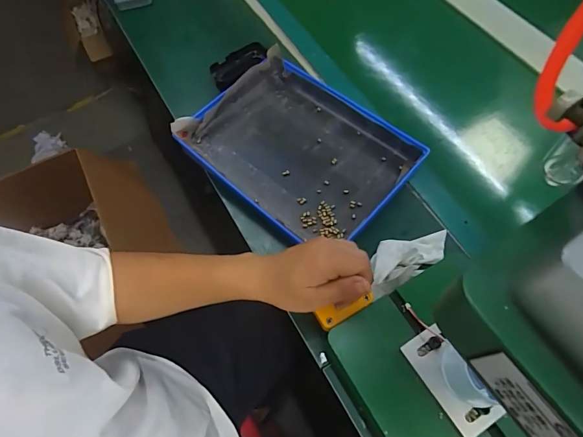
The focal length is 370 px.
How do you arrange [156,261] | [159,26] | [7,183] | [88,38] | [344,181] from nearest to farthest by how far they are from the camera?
[156,261], [344,181], [159,26], [7,183], [88,38]

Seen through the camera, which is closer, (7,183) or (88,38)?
(7,183)

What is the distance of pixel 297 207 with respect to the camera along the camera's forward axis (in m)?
0.542

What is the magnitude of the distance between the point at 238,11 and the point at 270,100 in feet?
0.948

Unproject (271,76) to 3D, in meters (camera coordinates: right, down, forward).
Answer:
(-0.035, -0.244, 0.635)

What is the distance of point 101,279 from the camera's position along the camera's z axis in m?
0.401

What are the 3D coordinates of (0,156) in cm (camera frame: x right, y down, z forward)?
(-123.3, -26.2, 155.8)

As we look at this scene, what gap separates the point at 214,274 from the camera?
15.69 inches

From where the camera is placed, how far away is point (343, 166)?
56.9 cm

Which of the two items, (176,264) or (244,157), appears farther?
(244,157)

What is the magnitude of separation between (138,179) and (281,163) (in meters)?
0.796

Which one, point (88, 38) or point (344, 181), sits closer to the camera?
point (344, 181)

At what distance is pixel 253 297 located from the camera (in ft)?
1.284

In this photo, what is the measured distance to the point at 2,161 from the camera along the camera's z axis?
1555mm

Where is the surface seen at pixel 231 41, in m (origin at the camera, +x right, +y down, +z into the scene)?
(-0.122, -0.358, 0.747)

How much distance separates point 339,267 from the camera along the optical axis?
0.348 meters

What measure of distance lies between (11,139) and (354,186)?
166.6 centimetres

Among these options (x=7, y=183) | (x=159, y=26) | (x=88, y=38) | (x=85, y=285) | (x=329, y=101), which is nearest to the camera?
(x=85, y=285)

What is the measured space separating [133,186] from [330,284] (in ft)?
3.351

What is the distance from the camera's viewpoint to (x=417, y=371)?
0.374m

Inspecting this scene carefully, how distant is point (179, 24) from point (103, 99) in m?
1.183

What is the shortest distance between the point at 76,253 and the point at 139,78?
135.1 centimetres

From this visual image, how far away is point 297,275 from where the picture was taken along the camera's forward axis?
0.357 m
